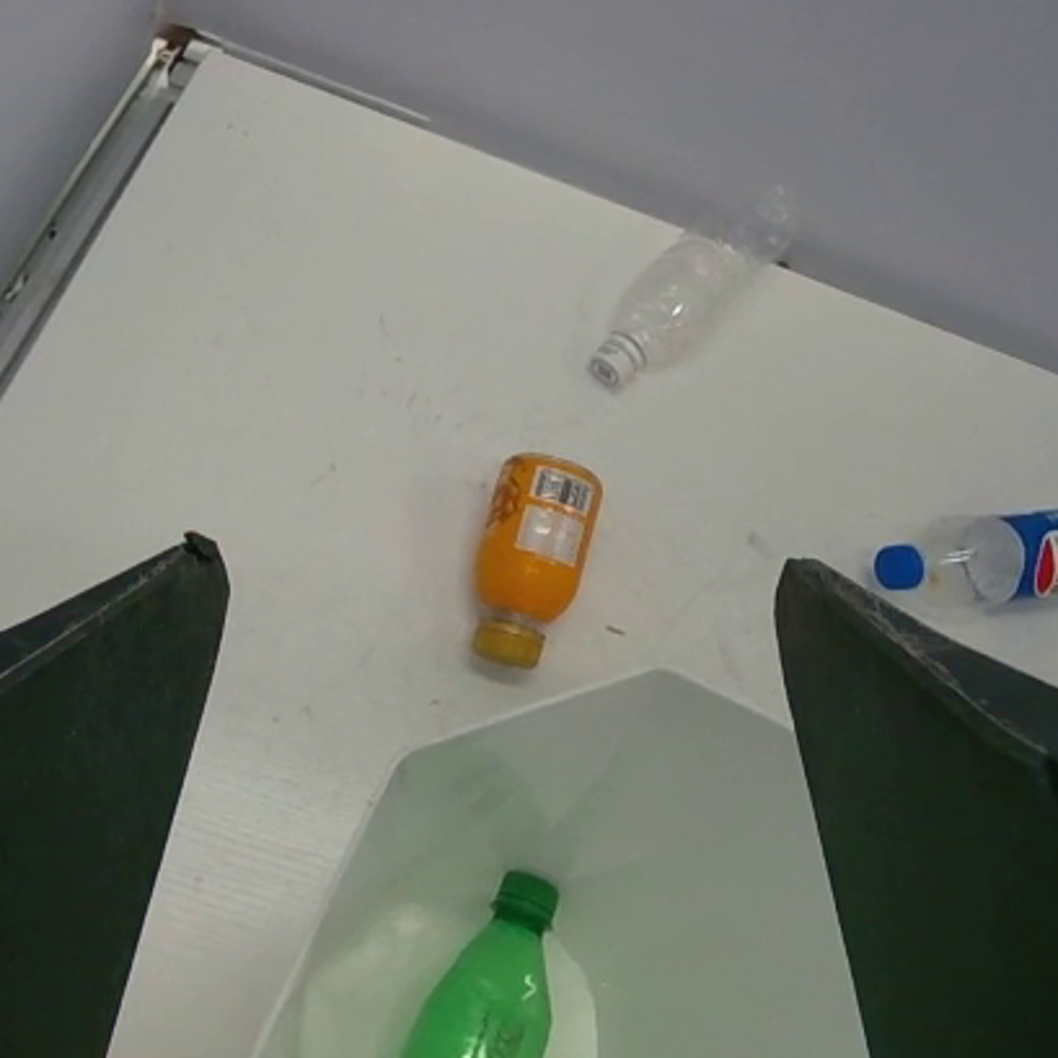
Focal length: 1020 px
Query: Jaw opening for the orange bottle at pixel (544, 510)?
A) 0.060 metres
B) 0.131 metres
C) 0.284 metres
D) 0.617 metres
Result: A) 0.060 metres
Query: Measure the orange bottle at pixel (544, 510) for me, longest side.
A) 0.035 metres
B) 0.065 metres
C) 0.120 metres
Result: C) 0.120 metres
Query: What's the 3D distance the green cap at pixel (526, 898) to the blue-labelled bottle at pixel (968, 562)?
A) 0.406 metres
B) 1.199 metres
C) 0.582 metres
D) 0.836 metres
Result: A) 0.406 metres
